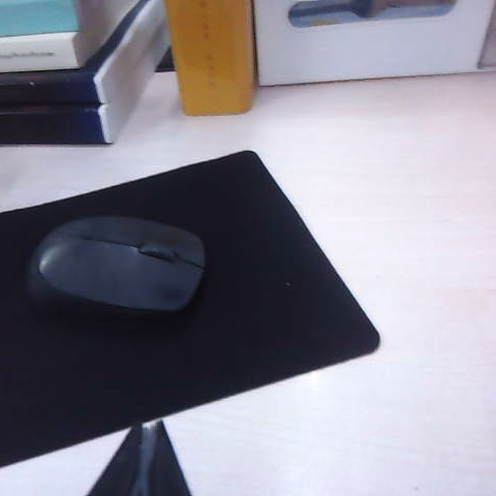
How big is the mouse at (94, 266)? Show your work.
Real size ≈ 9.3 cm
Endpoints: (28, 266), (205, 266)
Size in pixels = 205 - 28 = 177 px
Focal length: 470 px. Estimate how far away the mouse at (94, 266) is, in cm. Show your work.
Depth = focal length * real size / size in pixels = 470 * 9.3 / 177 = 24.7 cm
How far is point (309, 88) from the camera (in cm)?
40.4
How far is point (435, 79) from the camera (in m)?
0.387
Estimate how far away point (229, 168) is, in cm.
33.4
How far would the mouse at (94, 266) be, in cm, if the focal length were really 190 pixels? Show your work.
Depth = focal length * real size / size in pixels = 190 * 9.3 / 177 = 10.0 cm
